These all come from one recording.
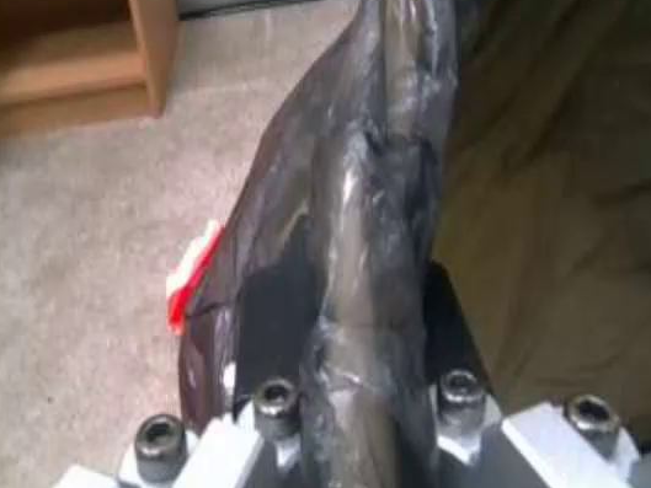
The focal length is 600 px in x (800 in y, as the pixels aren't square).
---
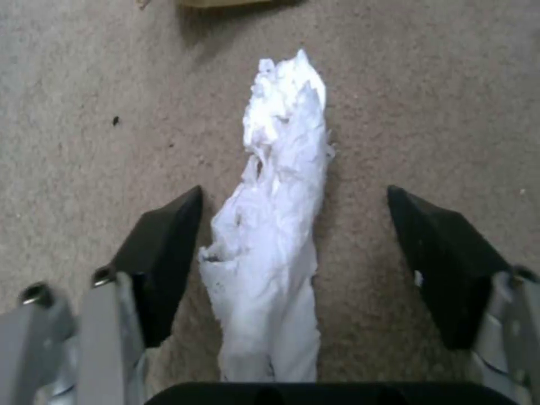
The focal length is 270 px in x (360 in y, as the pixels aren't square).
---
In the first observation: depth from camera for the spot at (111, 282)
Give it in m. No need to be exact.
0.80
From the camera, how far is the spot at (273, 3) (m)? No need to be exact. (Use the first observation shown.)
1.30
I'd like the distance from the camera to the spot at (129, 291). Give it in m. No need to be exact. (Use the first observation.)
0.78
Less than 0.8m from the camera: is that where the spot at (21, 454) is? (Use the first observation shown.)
yep
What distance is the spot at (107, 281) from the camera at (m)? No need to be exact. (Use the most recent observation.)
0.08
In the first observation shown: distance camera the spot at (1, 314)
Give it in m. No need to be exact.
0.77
